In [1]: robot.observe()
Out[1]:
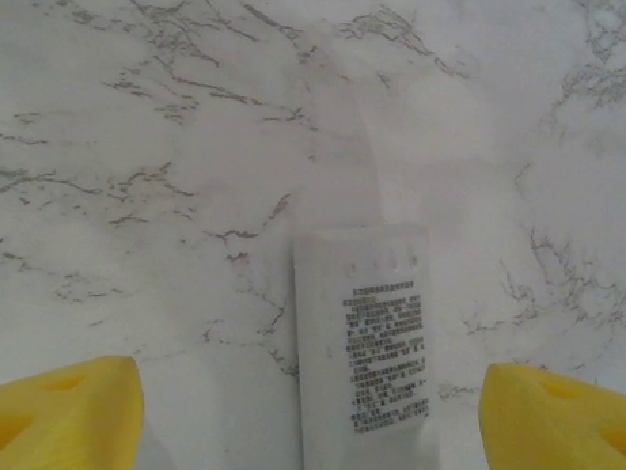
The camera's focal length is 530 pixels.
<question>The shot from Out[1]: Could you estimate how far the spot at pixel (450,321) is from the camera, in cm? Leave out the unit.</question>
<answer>20.9</answer>
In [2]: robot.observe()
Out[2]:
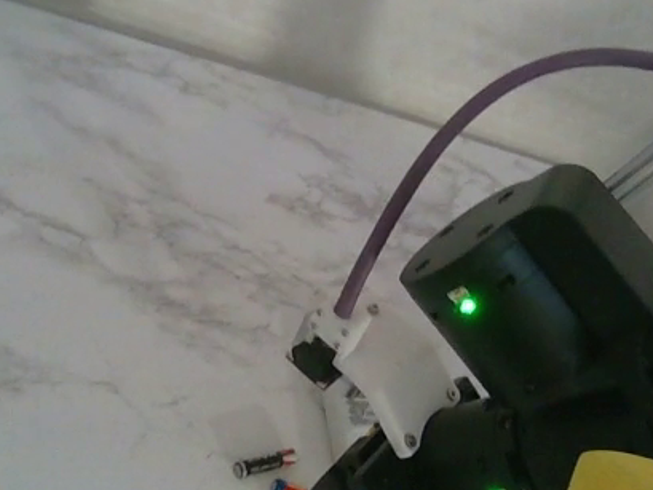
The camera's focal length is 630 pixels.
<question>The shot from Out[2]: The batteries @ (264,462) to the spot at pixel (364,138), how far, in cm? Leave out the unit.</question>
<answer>39.4</answer>
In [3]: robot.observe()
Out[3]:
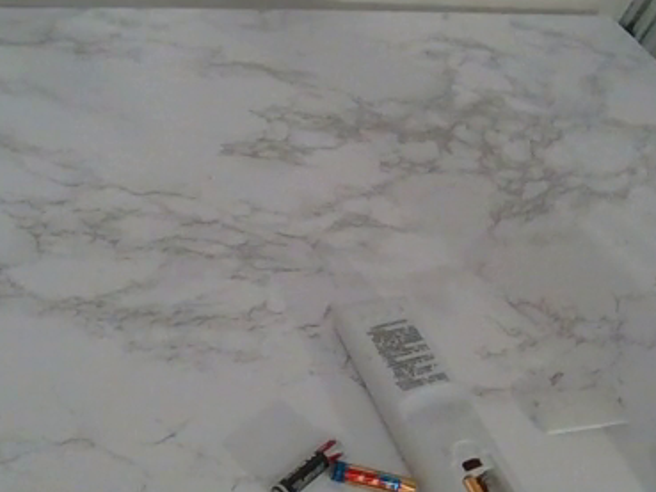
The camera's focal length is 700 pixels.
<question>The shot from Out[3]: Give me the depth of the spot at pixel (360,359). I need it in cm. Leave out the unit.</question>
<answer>37.9</answer>
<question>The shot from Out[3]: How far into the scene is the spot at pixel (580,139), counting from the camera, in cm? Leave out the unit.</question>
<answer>62.9</answer>
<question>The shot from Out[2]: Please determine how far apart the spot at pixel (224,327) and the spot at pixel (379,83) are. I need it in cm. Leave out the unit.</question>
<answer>38.9</answer>
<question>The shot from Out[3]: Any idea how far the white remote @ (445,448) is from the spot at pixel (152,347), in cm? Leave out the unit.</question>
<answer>15.9</answer>
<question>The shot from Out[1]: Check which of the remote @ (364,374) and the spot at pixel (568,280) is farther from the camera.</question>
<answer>spot at pixel (568,280)</answer>
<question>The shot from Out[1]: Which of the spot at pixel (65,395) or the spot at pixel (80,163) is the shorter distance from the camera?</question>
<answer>spot at pixel (65,395)</answer>
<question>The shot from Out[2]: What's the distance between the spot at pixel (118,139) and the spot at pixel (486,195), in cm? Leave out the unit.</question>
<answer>42.4</answer>
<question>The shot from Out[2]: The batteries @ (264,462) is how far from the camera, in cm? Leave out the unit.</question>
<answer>37.7</answer>
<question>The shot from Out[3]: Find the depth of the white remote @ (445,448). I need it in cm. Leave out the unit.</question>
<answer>34.4</answer>
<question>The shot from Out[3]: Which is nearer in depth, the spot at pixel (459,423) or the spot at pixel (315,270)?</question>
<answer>spot at pixel (459,423)</answer>
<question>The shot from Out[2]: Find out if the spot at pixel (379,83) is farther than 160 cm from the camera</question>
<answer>no</answer>
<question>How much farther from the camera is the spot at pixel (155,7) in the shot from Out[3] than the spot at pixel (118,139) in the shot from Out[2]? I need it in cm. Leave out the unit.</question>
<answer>10.0</answer>
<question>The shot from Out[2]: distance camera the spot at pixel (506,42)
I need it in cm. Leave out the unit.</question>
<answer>70.5</answer>
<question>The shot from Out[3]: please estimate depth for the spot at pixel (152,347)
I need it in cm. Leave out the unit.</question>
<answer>35.6</answer>
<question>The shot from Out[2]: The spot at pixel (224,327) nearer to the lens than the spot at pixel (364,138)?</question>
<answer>yes</answer>
